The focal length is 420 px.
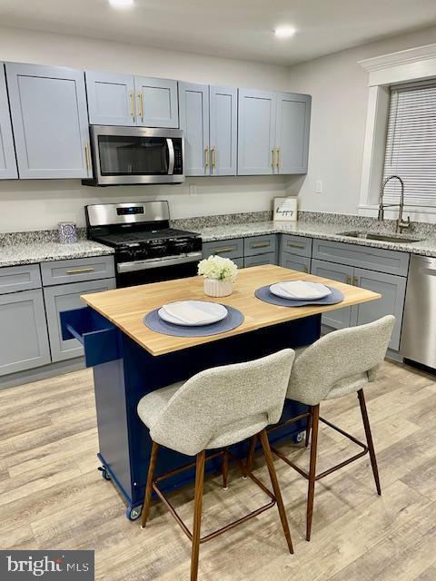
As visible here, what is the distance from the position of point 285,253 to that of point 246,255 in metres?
0.44

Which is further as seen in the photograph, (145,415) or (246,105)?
(246,105)

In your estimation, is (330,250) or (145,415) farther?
(330,250)

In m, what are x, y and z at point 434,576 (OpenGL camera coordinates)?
(0.81, -1.07, -1.59)

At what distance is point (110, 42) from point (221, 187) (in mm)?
1600

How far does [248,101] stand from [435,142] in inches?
65.6

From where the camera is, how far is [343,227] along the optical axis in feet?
13.6

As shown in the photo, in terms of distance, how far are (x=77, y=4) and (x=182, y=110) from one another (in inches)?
44.0

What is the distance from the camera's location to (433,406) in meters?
2.73

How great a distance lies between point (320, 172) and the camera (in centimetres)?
439

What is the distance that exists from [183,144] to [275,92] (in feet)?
4.22

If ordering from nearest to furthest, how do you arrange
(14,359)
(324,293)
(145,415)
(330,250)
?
(145,415) → (324,293) → (14,359) → (330,250)

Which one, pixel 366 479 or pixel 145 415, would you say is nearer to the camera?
pixel 145 415

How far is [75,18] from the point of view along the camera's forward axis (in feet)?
9.53

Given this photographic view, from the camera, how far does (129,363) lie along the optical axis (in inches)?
65.9

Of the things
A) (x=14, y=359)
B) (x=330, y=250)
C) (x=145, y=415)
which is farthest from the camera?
(x=330, y=250)

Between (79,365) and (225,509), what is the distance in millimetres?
1800

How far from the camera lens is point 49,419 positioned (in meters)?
2.61

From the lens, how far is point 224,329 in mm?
1533

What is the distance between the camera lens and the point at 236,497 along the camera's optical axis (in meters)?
1.97

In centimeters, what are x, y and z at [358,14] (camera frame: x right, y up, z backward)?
(97, 192, -294)

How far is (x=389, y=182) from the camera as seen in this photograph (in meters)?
3.92

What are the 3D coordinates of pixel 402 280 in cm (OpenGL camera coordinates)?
(137, 8, -314)
